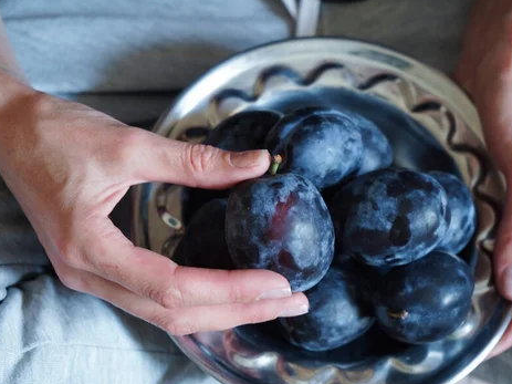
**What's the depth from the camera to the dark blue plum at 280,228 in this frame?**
I'd say 30.5 centimeters.

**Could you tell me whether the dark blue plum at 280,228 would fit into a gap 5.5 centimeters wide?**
yes

